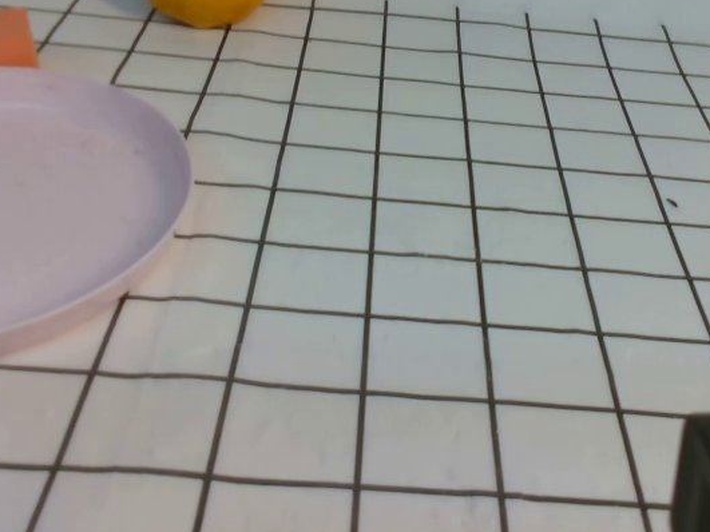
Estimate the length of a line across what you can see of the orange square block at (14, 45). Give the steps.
Real size: about 3.1 cm
Endpoints: (14, 8), (14, 66)
Size in pixels = 66 - 8 = 58 px
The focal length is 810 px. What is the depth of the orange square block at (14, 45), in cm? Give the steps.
Distance from the camera = focal length * real size / size in pixels = 810 * 3.1 / 58 = 43.3 cm
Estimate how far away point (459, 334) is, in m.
0.355
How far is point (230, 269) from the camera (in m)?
0.366
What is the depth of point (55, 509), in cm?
27.8
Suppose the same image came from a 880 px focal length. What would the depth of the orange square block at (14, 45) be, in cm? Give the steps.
Distance from the camera = focal length * real size / size in pixels = 880 * 3.1 / 58 = 47.0 cm
